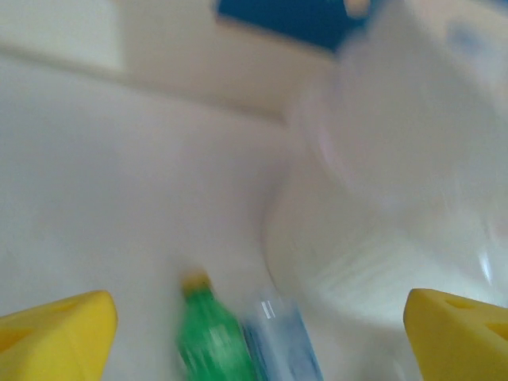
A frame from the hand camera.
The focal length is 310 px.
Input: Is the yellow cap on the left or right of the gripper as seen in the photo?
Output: Left
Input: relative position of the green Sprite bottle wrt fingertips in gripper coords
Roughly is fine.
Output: Left by 38 mm / down by 160 mm / forward by 108 mm
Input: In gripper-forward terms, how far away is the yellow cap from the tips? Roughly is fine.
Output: Roughly 167 mm
